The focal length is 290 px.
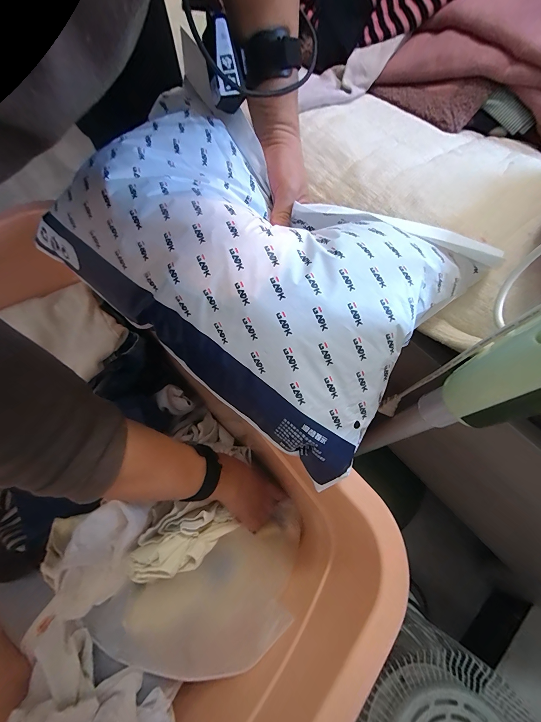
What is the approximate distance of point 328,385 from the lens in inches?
9.39

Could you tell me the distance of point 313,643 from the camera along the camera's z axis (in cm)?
35.8

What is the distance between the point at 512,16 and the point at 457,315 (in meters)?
0.468

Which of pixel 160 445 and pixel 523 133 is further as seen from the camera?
pixel 523 133

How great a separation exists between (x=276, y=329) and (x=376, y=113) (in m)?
0.438

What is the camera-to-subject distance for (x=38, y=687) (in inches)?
14.11

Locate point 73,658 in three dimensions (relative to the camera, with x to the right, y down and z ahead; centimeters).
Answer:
(-25.4, 38.3, 36.9)

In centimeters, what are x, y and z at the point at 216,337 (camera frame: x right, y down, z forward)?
(-4.7, -2.1, 25.2)

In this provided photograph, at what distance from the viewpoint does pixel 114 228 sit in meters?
0.269

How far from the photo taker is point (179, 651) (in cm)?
35.4

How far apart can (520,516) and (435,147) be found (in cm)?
54.9

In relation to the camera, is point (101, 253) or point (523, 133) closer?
point (101, 253)

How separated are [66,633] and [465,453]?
617mm

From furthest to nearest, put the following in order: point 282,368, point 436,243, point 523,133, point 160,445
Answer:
point 523,133 → point 160,445 → point 436,243 → point 282,368

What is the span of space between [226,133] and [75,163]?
4.217 ft

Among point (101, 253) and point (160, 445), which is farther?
point (160, 445)

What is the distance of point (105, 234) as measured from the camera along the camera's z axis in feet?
0.908

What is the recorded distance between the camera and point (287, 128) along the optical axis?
1.086 ft

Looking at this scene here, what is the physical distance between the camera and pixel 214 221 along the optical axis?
0.806 ft

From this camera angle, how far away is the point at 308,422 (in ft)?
0.787

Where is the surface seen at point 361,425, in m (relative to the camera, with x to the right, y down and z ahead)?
(0.081, 0.058, 0.258)

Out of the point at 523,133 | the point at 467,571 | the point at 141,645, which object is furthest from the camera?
the point at 467,571

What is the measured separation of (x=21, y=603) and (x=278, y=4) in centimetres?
82.7
